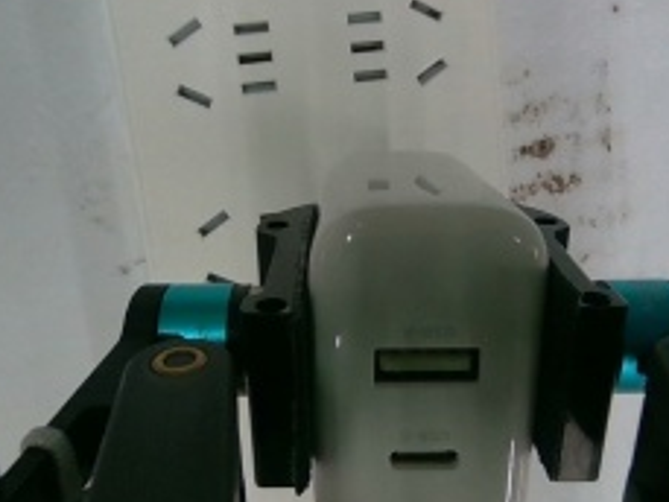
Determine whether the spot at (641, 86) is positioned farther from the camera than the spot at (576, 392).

Yes.

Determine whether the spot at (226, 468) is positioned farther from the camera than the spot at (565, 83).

No.

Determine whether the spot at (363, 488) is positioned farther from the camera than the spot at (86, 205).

No.

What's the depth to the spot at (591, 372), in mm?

82 mm.

